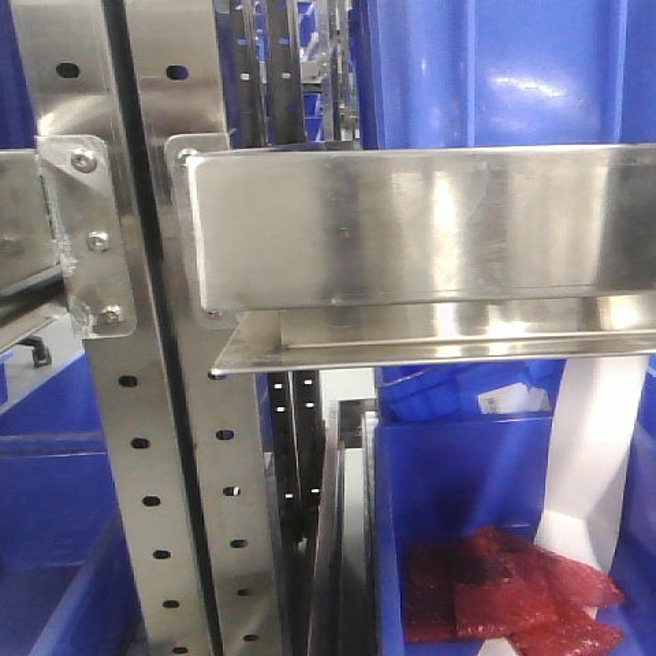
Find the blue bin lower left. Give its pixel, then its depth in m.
(47, 540), 0.913 m
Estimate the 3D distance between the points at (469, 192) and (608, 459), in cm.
68.0
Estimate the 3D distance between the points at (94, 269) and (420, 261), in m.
0.233
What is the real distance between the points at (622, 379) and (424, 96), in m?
0.680
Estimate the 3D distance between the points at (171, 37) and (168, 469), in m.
0.287
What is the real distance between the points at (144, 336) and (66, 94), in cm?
15.2
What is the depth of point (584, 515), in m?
0.931
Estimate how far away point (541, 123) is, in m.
0.309
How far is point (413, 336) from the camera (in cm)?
34.9
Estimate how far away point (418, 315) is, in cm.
34.6
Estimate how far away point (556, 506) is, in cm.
94.6
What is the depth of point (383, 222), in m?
0.302
